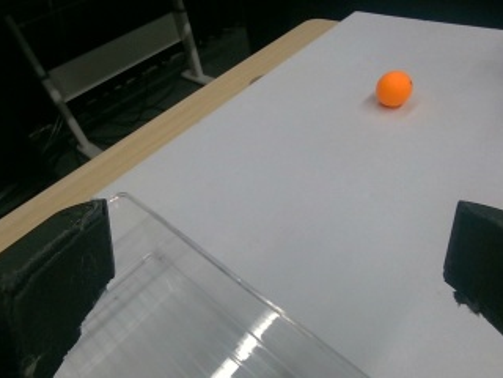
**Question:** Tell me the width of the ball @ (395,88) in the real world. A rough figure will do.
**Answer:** That'd be about 4 cm.

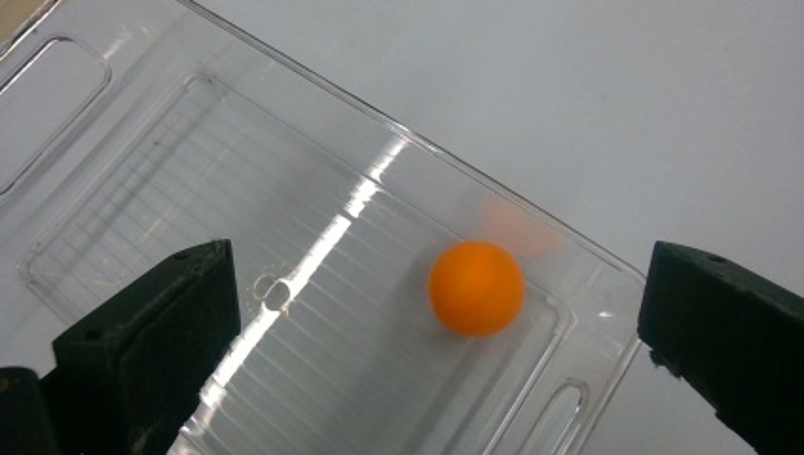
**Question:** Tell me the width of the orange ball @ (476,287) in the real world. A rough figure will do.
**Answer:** That'd be about 4 cm.

